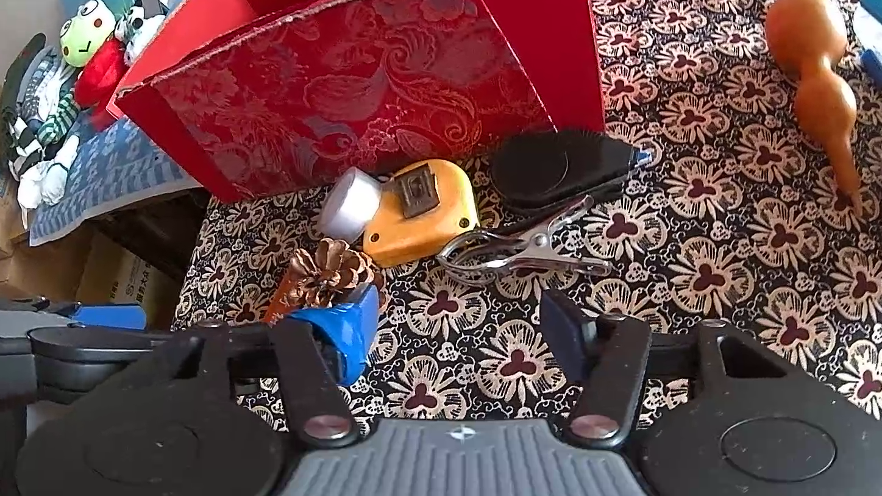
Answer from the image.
(1) The yellow tape measure stays where it is. Does the black compact case @ (557, 166) need to be moved left or right to reach it?
A. left
B. right
Solution: A. left
(2) Going from the yellow tape measure @ (423, 209) to the gourd @ (816, 72), what are the camera-frame left/right, up/down and forward/back distances?
A. right 0.217 m, down 0.075 m and back 0.046 m
B. left 0.217 m, up 0.075 m and back 0.046 m
C. left 0.217 m, down 0.075 m and back 0.046 m
D. right 0.217 m, up 0.075 m and back 0.046 m
Solution: D. right 0.217 m, up 0.075 m and back 0.046 m
(3) Estimate the width of the yellow tape measure: is it below 0.1 m?
A. No
B. Yes
Solution: B. Yes
(4) To put the gourd where the pine cone is, should it go right or left in the photo?
A. left
B. right
Solution: A. left
(5) If the metal clip were picked up and set down at the red brocade box @ (356, 90), which way would it have moved across the image: left or right?
A. left
B. right
Solution: A. left
